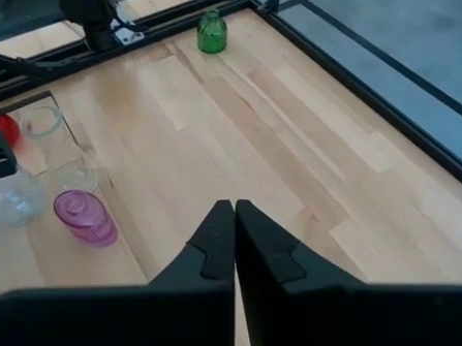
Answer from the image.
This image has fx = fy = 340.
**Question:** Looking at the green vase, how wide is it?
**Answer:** 6.1 cm

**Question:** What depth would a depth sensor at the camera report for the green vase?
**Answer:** 68.8 cm

